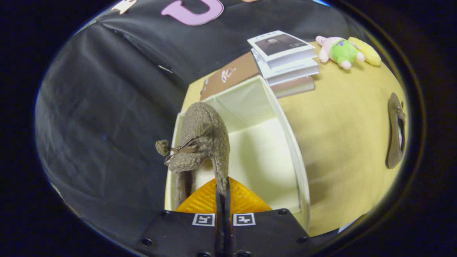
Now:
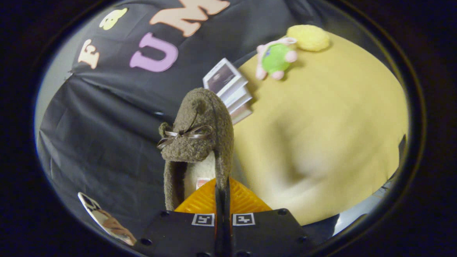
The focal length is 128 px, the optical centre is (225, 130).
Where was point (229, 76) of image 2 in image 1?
[296, 43]
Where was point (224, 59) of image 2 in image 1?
[279, 31]
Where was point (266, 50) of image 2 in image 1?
[338, 41]
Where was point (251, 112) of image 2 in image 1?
[313, 88]
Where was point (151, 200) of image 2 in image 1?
[123, 176]
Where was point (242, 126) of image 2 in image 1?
[301, 99]
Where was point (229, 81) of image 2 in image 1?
[297, 47]
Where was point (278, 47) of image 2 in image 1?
[348, 45]
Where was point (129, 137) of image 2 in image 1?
[121, 87]
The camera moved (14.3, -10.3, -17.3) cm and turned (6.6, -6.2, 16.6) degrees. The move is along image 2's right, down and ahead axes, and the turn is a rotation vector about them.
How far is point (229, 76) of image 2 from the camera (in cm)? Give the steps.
Match in image 1: (296, 43)
Lens distortion: too large to triangulate
Estimated depth ≈ 45.1 cm
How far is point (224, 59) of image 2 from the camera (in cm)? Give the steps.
Match in image 1: (279, 31)
Lens distortion: too large to triangulate
Estimated depth ≈ 56.2 cm
